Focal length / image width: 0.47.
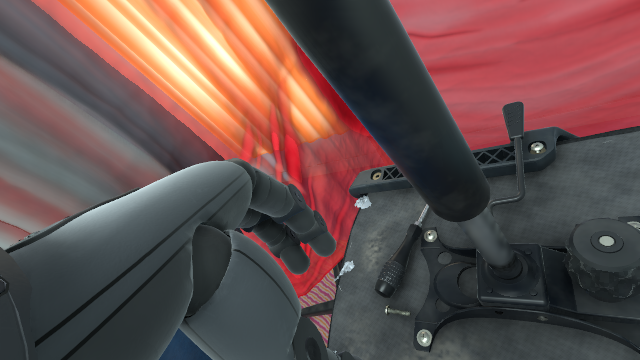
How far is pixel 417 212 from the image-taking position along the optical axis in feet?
1.507

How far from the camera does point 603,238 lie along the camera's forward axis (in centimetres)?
22.7

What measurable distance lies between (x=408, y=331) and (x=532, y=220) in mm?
197

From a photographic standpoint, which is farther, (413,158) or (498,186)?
(498,186)

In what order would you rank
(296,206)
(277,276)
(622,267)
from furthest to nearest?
(622,267) → (296,206) → (277,276)

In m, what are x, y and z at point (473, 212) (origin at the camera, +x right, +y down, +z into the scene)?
(0.102, 0.022, 0.206)

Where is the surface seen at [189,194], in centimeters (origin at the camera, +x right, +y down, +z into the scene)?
(-3.8, 0.4, 9.0)

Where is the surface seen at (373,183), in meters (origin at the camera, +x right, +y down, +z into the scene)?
(0.088, 0.006, 0.509)

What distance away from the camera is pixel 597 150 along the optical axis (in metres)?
0.370

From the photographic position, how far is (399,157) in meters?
0.175

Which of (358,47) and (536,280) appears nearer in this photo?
(358,47)

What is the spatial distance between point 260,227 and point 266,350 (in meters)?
0.105

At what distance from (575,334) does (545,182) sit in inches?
6.84

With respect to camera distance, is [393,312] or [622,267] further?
[393,312]

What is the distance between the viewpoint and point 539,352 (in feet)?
0.970

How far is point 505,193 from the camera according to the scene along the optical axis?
40.2 centimetres

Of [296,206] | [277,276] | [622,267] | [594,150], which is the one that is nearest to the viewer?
[277,276]

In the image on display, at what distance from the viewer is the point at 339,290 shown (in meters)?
0.458

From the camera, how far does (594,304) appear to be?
27.5 cm

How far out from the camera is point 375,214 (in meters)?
0.502

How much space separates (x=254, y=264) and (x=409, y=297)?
35.9 centimetres

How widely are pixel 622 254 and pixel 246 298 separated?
0.884ft

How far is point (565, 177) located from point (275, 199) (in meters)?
0.385
